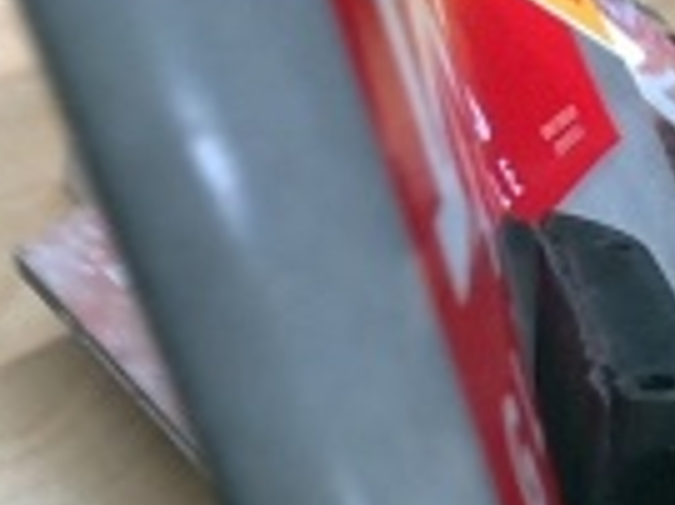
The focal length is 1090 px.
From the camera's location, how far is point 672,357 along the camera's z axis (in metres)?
0.083

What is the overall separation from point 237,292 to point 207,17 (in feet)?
0.034

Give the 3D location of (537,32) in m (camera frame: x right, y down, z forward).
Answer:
(0.036, -0.040, 0.194)

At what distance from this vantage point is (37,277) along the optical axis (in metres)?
0.193

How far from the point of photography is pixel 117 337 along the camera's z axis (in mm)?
189

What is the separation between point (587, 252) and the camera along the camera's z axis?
0.106 metres

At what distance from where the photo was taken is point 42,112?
26.1cm

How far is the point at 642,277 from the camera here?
97 mm

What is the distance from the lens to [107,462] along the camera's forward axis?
0.679 feet

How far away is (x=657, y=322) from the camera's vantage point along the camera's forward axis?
0.088 m

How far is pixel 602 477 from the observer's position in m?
0.079

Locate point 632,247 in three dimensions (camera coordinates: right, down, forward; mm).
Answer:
(30, -1, 107)

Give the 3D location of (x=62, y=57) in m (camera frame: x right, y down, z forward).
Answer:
(-0.010, -0.007, 0.041)
